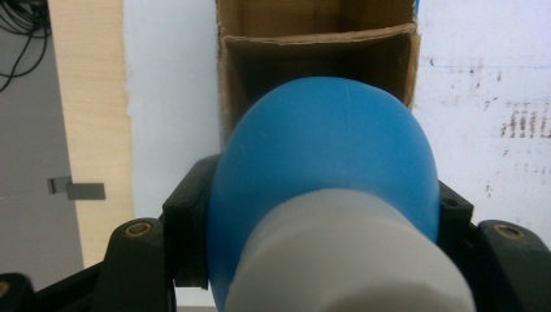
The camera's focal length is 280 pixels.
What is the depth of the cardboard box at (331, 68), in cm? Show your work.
Physical span ≈ 10.0 cm
Opposite edges: (218, 70), (416, 67)
Span in pixels = √((416 - 218)² + (70 - 67)²) = 198 px
Distance from the camera = focal length · physical span / span in pixels = 280 · 10.0 / 198 = 14.1 cm
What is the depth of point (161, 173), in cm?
32.7
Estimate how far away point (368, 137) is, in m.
0.073
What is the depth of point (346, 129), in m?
0.073
